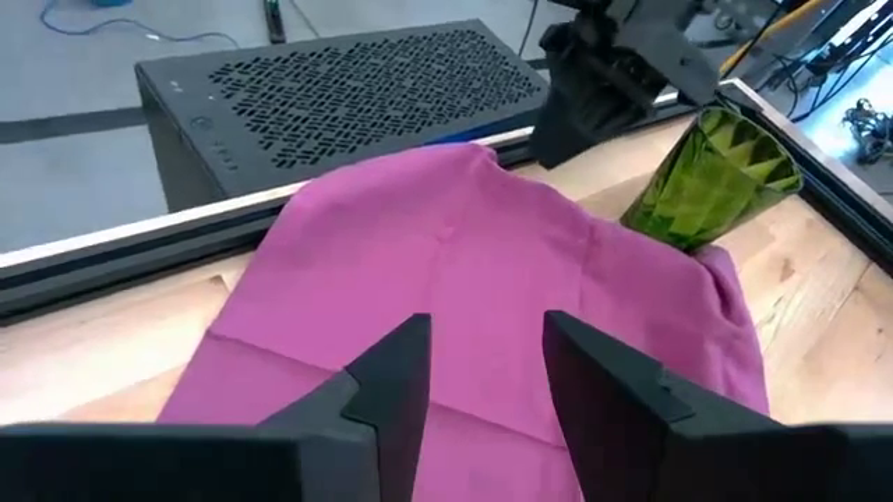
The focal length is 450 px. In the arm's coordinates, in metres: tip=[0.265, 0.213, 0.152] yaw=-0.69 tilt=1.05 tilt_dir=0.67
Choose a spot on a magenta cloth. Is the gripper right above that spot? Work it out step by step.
Magenta cloth: pixel (420, 232)
Where the gripper would land: (368, 476)
Gap right in the image ≈ 0.019 m
Gap up in the image ≈ 0.165 m
Image right, in the arm's axes = (cos(yaw), sin(yaw)) = (cos(-0.69), sin(-0.69)) = (0.771, -0.637)
Image up, in the arm's axes = (-sin(yaw), cos(yaw)) = (0.637, 0.771)
Move = gap right · image right + gap up · image up = 0.019 · (0.771, -0.637) + 0.165 · (0.637, 0.771) = (0.120, 0.115) m
Target = tip + move = (0.265, 0.213) + (0.120, 0.115) = (0.385, 0.328) m
Distance to move = √(0.120² + 0.115²) = 0.166 m
Lined up (within 0.02 m)? 0.166 ≥ 0.02, so no
